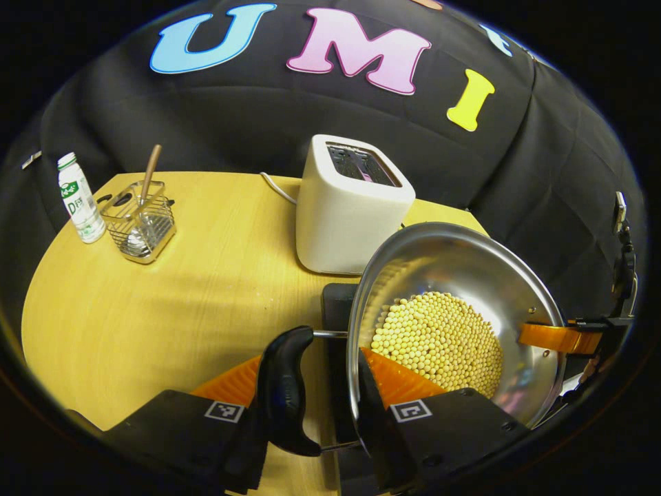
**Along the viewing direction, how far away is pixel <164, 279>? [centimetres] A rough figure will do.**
25

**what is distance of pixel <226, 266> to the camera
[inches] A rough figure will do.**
12

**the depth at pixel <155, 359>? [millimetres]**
162

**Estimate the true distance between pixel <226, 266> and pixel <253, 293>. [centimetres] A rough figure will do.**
6

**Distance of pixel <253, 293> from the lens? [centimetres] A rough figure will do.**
28

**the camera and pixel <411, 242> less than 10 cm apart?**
No.

